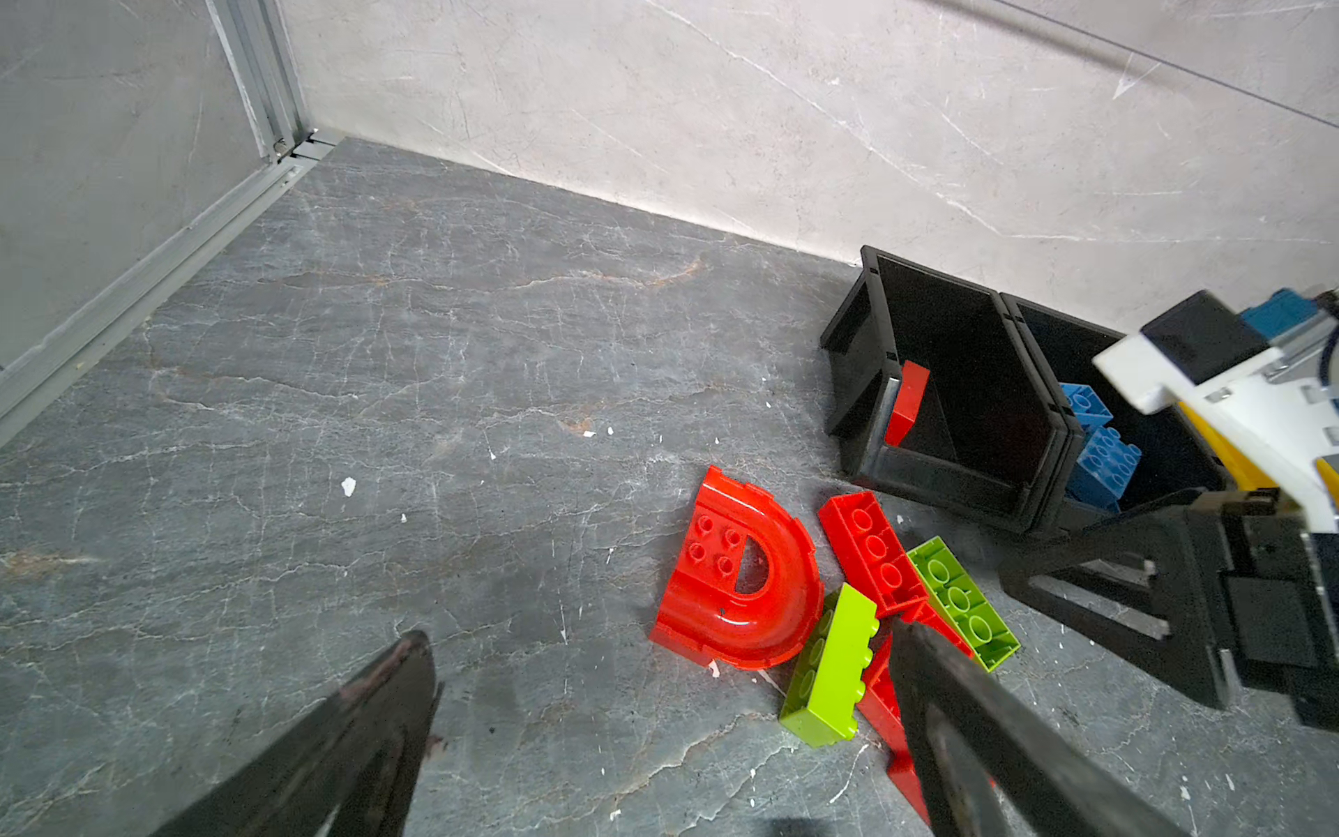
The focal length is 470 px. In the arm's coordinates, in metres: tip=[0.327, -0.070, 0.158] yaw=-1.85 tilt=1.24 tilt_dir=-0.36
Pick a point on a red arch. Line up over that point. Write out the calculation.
Red arch: pixel (747, 587)
Spot straight below the gripper: (588, 777)
Error right in the picture ≈ 0.080 m
Error up in the picture ≈ 0.081 m
Picture right, in the arm's axes = (cos(yaw), sin(yaw)) = (cos(-1.85), sin(-1.85)) = (-0.276, -0.961)
Picture up, in the arm's axes = (-sin(yaw), cos(yaw)) = (0.961, -0.276)
Move = error right × picture right + error up × picture up = 0.080 × (-0.276, -0.961) + 0.081 × (0.961, -0.276) = (0.056, -0.099) m
Target = tip + move = (0.327, -0.070) + (0.056, -0.099) = (0.383, -0.169) m
Length of the move = √(0.056² + (-0.099)²) = 0.114 m
Lined up to begin with (within 0.02 m)? 0.114 ≥ 0.02, so no
